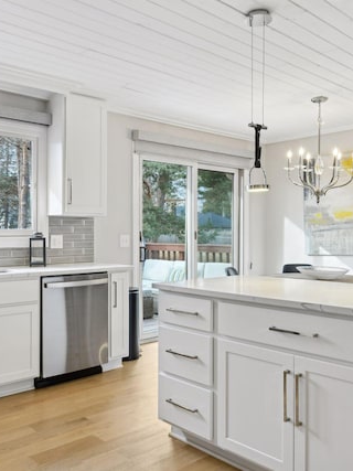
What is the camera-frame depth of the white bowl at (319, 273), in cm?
361.7
